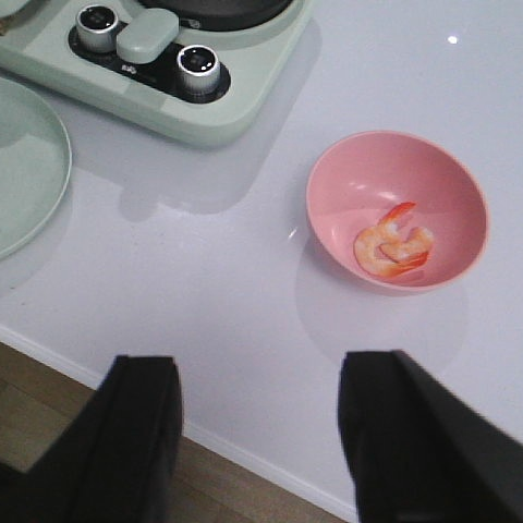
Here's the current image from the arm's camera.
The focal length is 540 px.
In a mirrored, selfie-style preview of this shot, which way from the silver knob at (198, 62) is the shrimp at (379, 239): right or left?

left

Looking at a see-through print of this image from the printed side, is the shrimp to the right or left of the silver knob?

right

If the image is read out row by row starting from the top, is the silver knob reached before the shrimp?

yes

